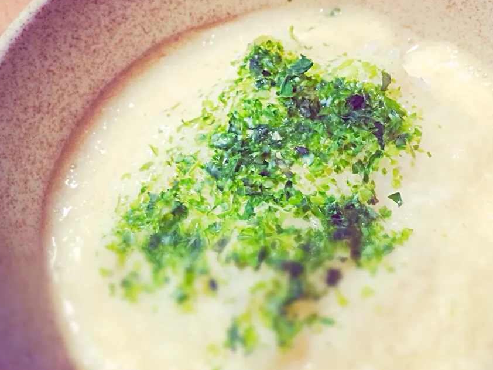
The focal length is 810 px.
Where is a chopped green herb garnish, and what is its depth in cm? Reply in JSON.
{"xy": [274, 193], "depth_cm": 16.2}
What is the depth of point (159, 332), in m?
0.153
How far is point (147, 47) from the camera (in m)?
0.190
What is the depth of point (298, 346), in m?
0.148
